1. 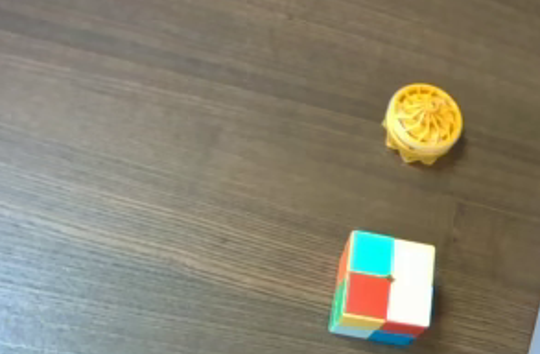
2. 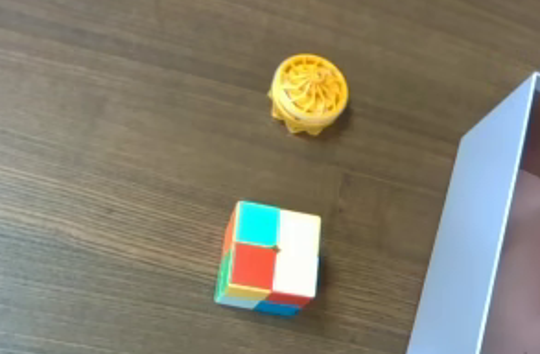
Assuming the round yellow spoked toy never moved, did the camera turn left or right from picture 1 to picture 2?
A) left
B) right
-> B)
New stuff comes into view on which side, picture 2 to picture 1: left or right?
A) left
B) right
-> A)
